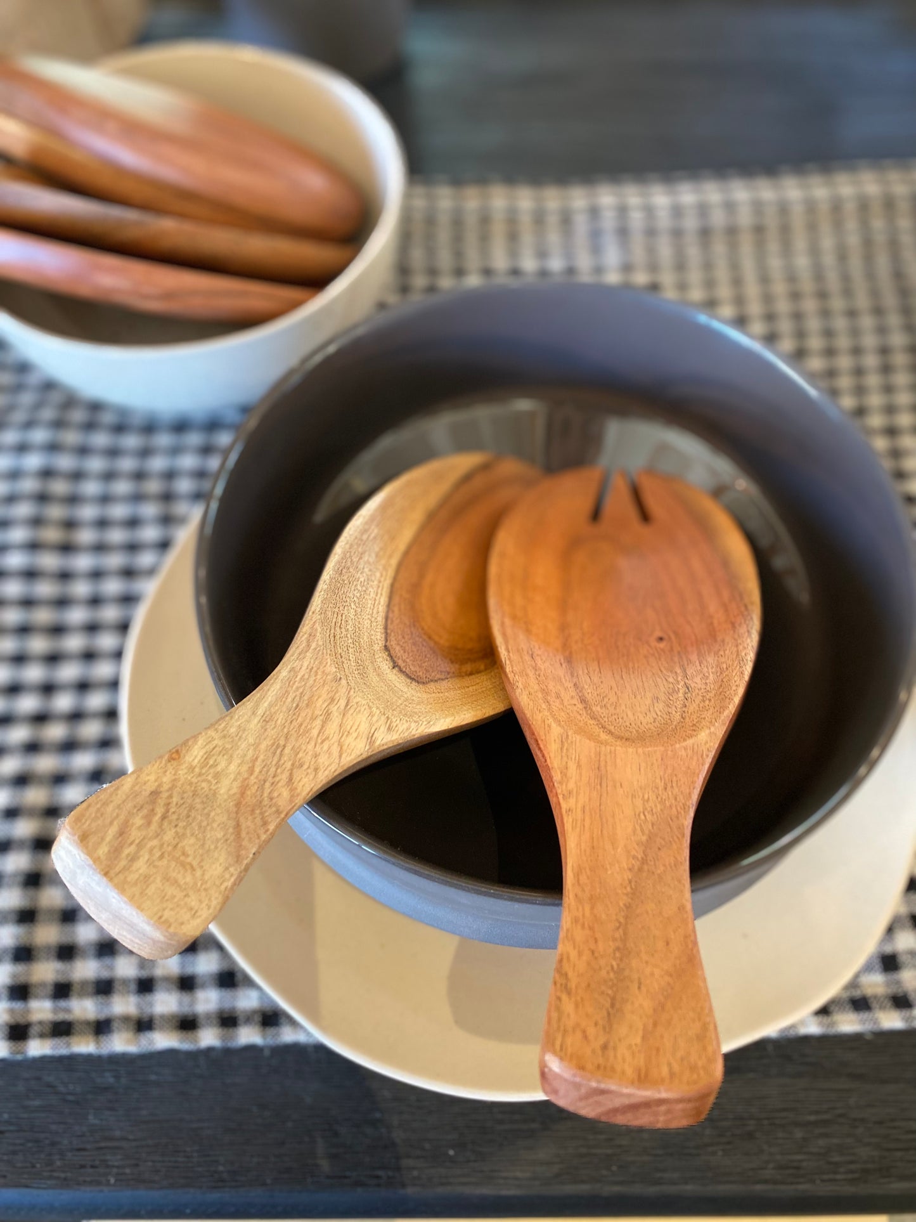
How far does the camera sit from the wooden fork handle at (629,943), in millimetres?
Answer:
Approximately 359 millimetres
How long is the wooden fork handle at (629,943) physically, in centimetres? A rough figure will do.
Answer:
Approximately 10 centimetres
